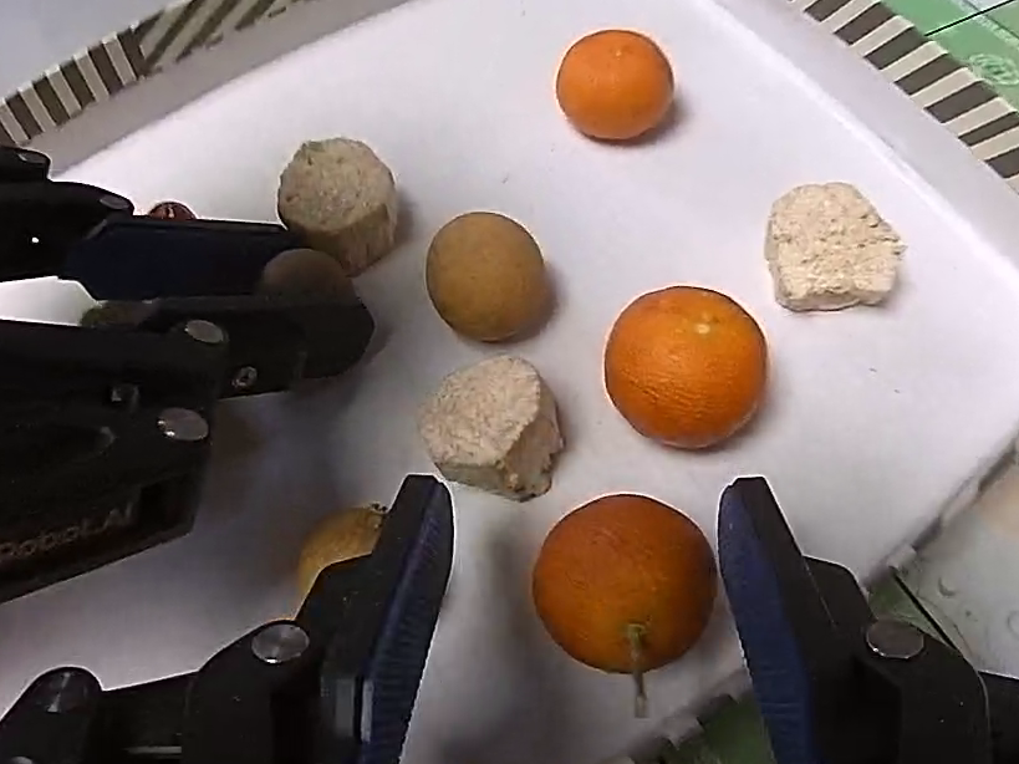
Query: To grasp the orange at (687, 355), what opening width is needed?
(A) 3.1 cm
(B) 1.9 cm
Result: (A)
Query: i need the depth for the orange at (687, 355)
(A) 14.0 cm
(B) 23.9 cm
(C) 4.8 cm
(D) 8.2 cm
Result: (A)
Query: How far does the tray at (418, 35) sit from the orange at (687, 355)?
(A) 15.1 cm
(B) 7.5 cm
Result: (A)
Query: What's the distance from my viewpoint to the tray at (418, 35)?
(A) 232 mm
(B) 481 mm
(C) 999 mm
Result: (A)
